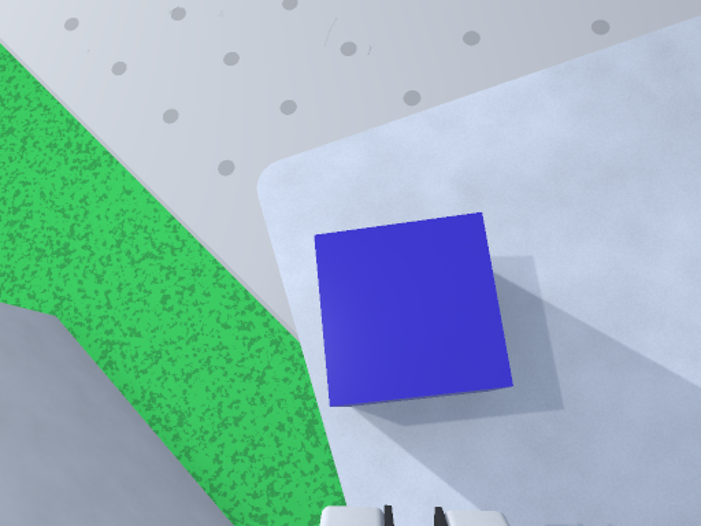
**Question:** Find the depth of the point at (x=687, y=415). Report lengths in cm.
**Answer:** 21.0 cm

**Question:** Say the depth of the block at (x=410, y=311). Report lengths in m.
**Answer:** 0.175 m

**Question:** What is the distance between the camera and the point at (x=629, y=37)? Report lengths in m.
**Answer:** 0.253 m

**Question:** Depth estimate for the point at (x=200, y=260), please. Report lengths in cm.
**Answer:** 105.5 cm

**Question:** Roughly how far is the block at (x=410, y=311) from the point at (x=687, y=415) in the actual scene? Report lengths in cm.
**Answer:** 12.3 cm

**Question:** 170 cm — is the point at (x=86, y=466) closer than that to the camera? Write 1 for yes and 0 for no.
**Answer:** 1

